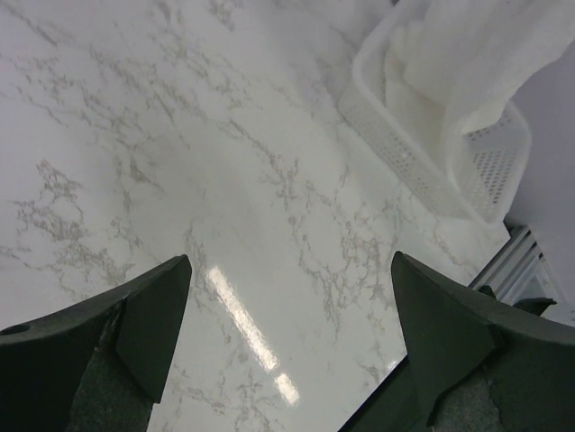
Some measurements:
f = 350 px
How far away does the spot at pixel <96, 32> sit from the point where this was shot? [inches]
17.0 inches.
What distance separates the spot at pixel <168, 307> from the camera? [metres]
0.124 metres.
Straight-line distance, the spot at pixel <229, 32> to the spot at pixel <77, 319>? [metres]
0.525 metres.
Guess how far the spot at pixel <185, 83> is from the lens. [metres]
0.471 metres.
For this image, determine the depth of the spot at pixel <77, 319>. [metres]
0.081 metres.
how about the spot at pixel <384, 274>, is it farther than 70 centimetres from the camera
No.
